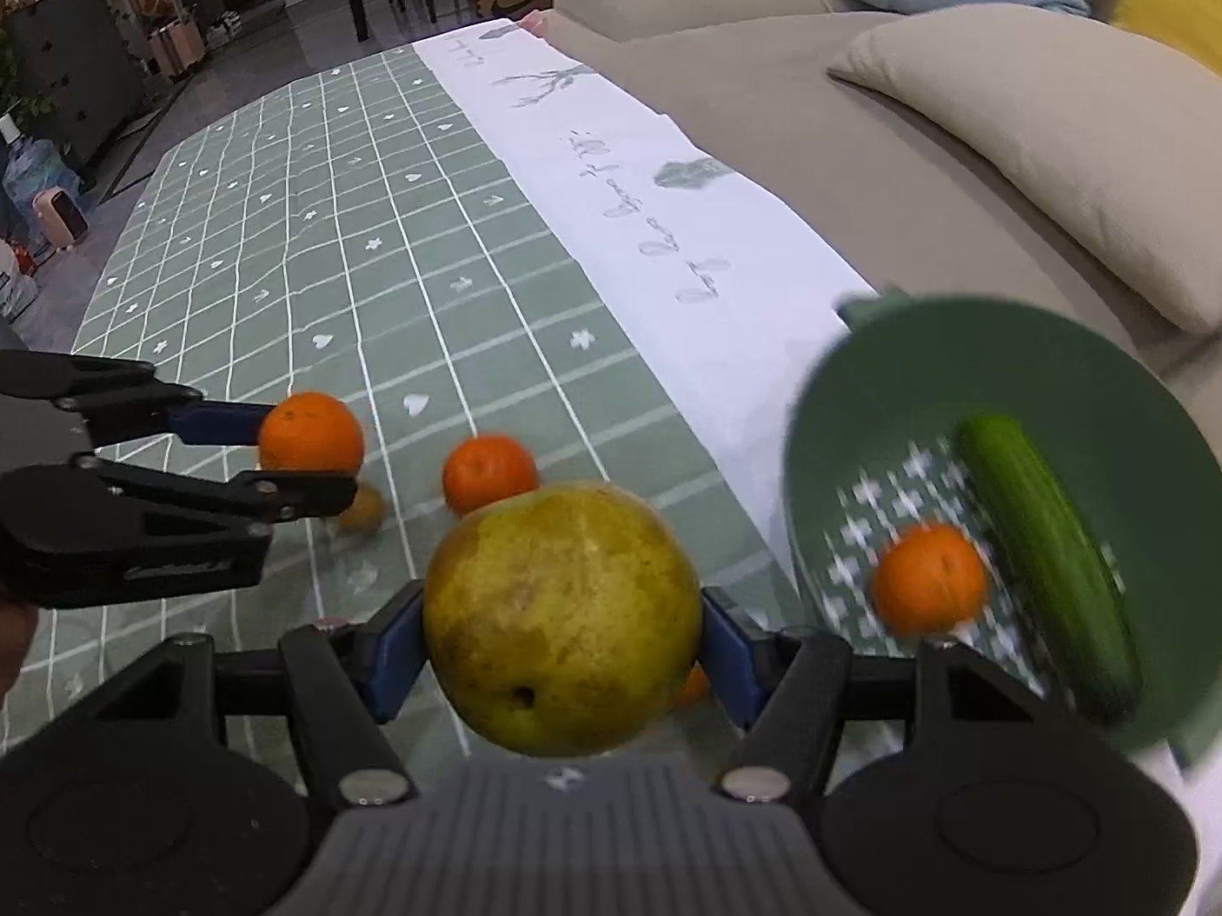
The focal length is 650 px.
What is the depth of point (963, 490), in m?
0.260
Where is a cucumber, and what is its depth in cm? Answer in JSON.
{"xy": [1046, 563], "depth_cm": 19.3}
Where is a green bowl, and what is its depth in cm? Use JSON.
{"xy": [879, 388], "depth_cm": 24.3}
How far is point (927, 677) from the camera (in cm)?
7.4
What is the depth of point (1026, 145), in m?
0.335
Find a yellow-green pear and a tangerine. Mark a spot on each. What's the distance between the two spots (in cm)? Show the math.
Yellow-green pear: pixel (564, 620), depth ≈ 10.6 cm
Tangerine: pixel (929, 577), depth ≈ 20.7 cm
Offset across the image ≈ 13.3 cm
Depth offset = 20.7 - 10.6 = 10.1 cm
Distance = √(offset across the image² + depth offset²) = √(13.3² + 10.1²) = 16.7 cm
